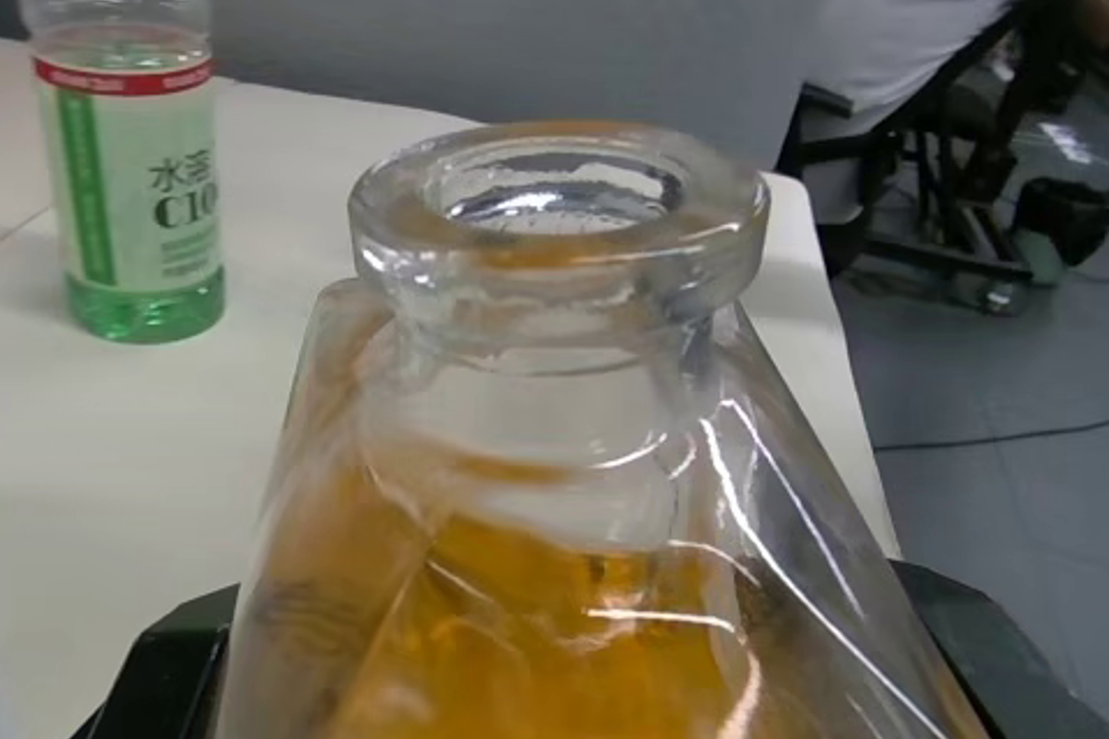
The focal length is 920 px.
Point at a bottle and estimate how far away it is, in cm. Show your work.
Location: (114, 17)
Edges: (48, 147), (212, 138)
Size in the image = √((212 - 48)² + (147 - 138)²) = 164 px
Actual size ≈ 5.8 cm
Depth = focal length · actual size / size in the image = 920 · 5.8 / 164 = 32.5 cm
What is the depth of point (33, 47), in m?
0.314
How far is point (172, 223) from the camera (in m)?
0.339
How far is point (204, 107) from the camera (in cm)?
32.9
